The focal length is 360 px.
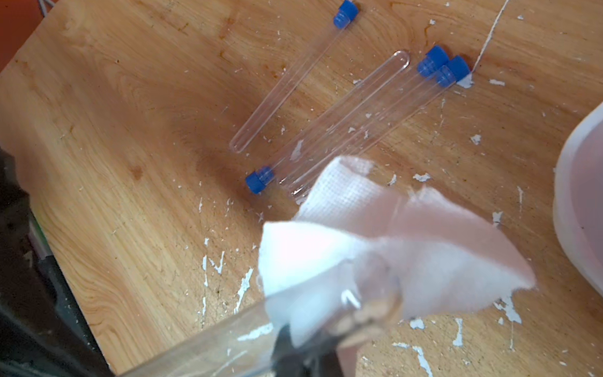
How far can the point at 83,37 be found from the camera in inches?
18.49

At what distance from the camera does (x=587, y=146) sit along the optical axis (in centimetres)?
16.8

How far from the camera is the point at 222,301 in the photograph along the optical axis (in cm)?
29.7

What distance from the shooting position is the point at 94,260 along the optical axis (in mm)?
360

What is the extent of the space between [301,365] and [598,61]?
0.272 m

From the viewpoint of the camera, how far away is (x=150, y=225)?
0.344 meters

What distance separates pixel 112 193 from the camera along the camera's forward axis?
1.225ft

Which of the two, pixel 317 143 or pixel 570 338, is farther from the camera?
pixel 317 143

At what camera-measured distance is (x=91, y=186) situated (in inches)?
15.32

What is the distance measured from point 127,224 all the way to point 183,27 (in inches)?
8.29

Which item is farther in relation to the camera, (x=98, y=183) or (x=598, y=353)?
(x=98, y=183)

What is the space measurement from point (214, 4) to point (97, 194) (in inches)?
9.00

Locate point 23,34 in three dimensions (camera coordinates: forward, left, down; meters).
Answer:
(0.566, 0.448, -0.233)

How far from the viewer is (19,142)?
1.513 feet

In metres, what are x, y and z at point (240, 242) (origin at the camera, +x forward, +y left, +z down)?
(0.303, 0.049, 0.039)

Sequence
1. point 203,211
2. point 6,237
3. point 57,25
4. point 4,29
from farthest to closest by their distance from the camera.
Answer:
point 4,29
point 57,25
point 203,211
point 6,237

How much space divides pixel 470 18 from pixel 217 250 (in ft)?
0.885

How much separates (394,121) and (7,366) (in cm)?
24.5

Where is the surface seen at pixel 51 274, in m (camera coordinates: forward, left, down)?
(0.381, 0.251, 0.078)

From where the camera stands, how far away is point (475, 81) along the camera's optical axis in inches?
10.15

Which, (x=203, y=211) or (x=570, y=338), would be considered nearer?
(x=570, y=338)

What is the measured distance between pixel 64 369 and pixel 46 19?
0.563 meters

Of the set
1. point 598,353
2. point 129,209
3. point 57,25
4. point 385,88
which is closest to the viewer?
point 598,353
